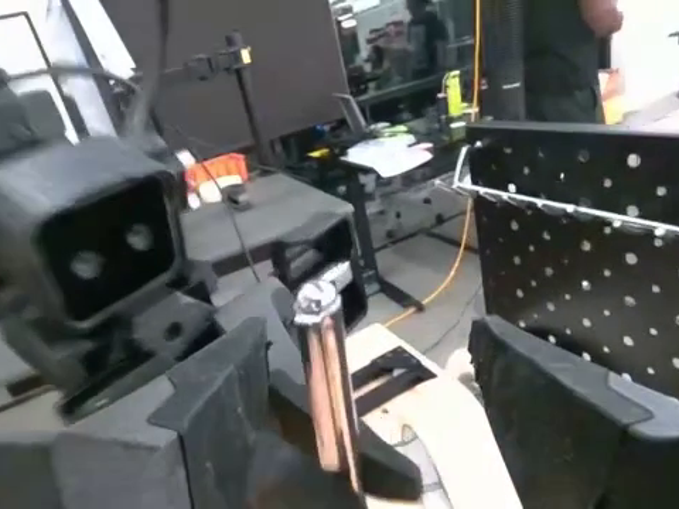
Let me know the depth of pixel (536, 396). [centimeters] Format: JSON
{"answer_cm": 7.8}
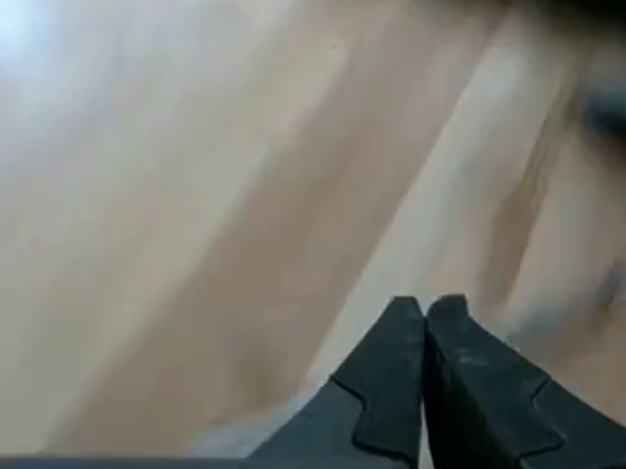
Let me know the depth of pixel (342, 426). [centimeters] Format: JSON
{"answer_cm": 6.4}
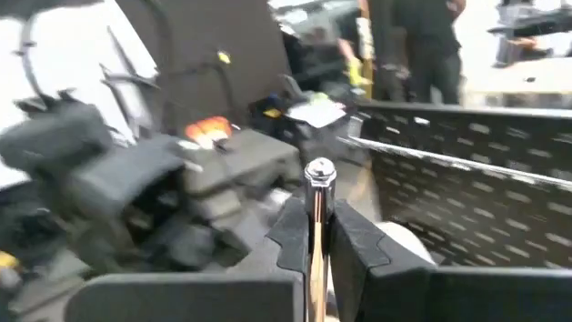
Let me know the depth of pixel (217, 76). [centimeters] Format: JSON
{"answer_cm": 139.0}
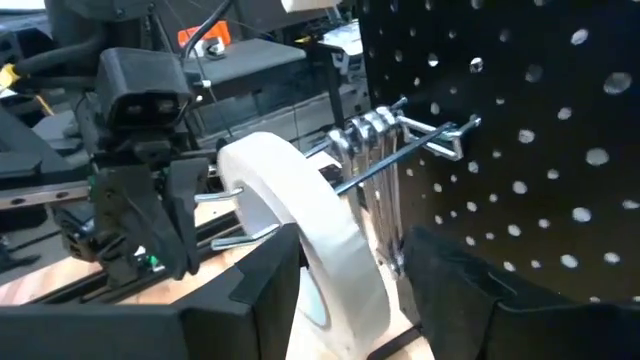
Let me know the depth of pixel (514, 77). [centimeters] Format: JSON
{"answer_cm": 12.3}
